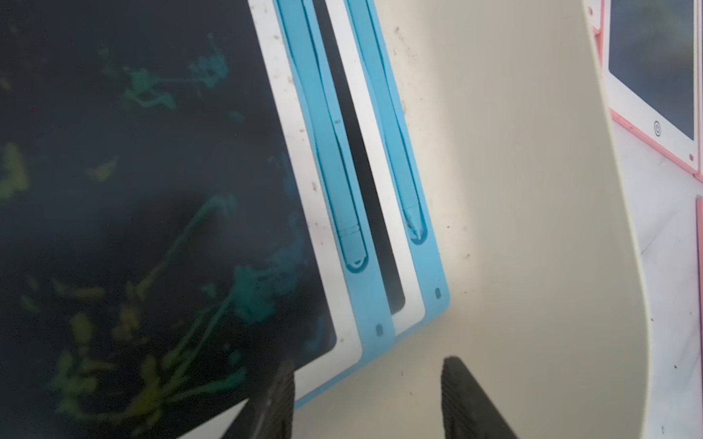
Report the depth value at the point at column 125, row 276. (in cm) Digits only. 10.0
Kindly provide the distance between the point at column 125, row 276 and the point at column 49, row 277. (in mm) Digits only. 16
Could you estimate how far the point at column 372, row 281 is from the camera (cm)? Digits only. 13.5
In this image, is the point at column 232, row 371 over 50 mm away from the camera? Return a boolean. true
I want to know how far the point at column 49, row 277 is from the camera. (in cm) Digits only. 9.2
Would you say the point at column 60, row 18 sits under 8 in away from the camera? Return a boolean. true
